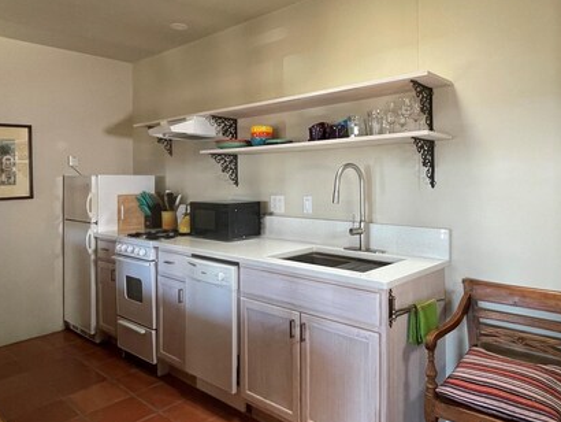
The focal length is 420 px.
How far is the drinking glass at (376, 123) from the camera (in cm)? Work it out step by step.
Edges: (375, 108), (377, 134)
Real size ≈ 15.0 cm
Size in pixels = sqrt((377 - 375)^2 + (134 - 108)^2) = 26 px
Depth = focal length * real size / size in pixels = 420 * 15.0 / 26 = 242.3 cm
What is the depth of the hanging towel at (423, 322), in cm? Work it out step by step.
Edges: (422, 301), (422, 344)
Real size ≈ 19.6 cm
Size in pixels = 344 - 301 = 43 px
Depth = focal length * real size / size in pixels = 420 * 19.6 / 43 = 191.4 cm
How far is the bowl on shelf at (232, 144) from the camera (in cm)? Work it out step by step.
Edges: (215, 145), (249, 142)
Real size ≈ 24.8 cm
Size in pixels = sqrt((249 - 215)^2 + (145 - 142)^2) = 34 px
Depth = focal length * real size / size in pixels = 420 * 24.8 / 34 = 306.4 cm
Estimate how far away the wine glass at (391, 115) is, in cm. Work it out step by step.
Edges: (389, 102), (392, 133)
Real size ≈ 17.6 cm
Size in pixels = sqrt((392 - 389)^2 + (133 - 102)^2) = 31 px
Depth = focal length * real size / size in pixels = 420 * 17.6 / 31 = 238.5 cm
